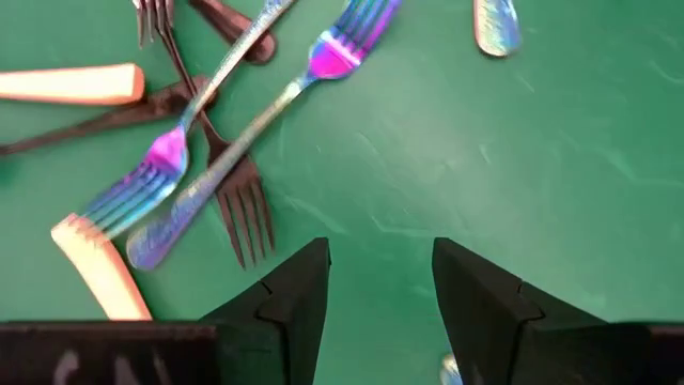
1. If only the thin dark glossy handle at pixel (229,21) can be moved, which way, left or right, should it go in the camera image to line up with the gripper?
right
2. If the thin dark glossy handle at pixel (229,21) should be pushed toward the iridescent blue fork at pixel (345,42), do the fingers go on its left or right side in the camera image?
left
